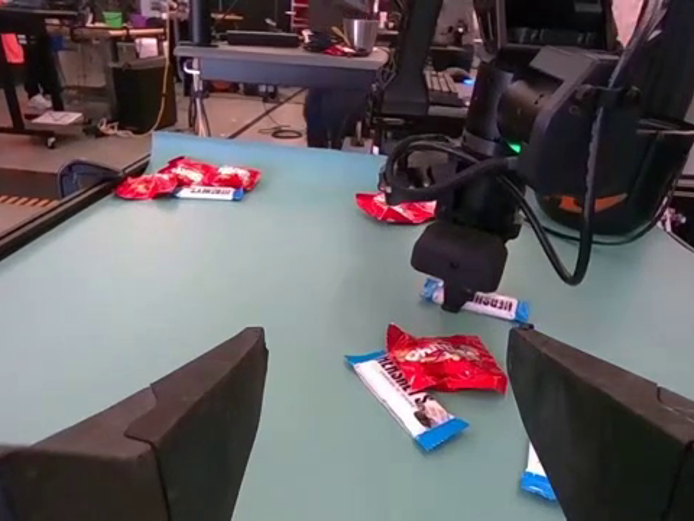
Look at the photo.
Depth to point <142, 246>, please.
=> 18.7 inches
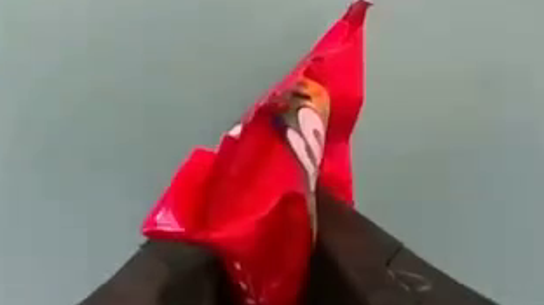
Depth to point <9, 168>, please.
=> 5.2 inches
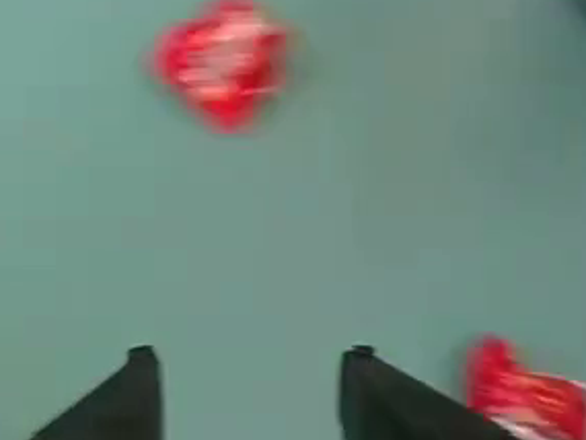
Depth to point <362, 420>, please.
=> 3.7 inches
